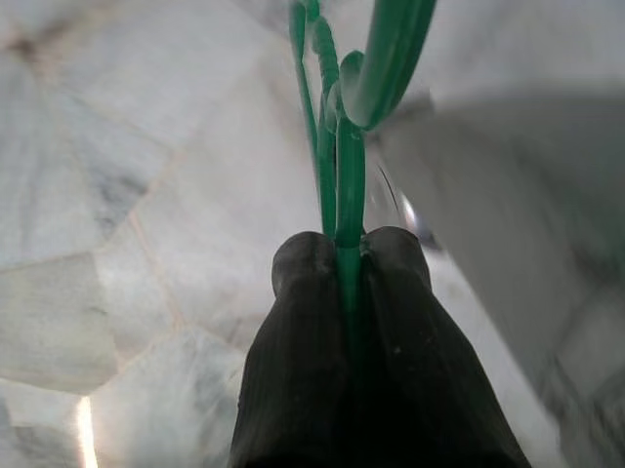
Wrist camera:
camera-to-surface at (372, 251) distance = 8.9 cm.
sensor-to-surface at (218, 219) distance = 62.7 cm.
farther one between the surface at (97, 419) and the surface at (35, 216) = The surface at (97, 419).
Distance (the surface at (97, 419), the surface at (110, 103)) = 57.5 cm.
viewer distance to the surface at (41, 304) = 67.2 cm.
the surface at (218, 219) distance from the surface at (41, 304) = 35.3 cm.
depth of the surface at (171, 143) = 60.0 cm.
